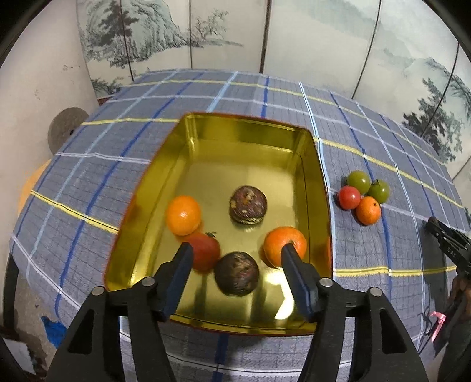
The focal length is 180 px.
<question>If the arm swaps the places of the red tomato at (349, 195) and the dark brown fruit at (236, 272), which way does the red tomato at (349, 195) travel in the image, right or left?</question>
<answer>Left</answer>
<question>To list the orange at (184, 212) after the red tomato at (349, 195) when naming things across the image from one edge to the other, which edge, left or right, do you begin at?</question>
<answer>Right</answer>
